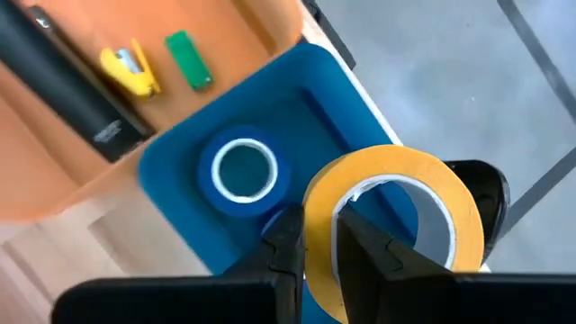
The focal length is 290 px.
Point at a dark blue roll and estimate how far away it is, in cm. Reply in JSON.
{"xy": [238, 206], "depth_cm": 19.5}
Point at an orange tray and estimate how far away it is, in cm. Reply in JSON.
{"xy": [57, 174], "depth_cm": 19.4}
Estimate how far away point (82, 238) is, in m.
0.195
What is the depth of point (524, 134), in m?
1.310
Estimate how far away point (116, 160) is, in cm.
17.0
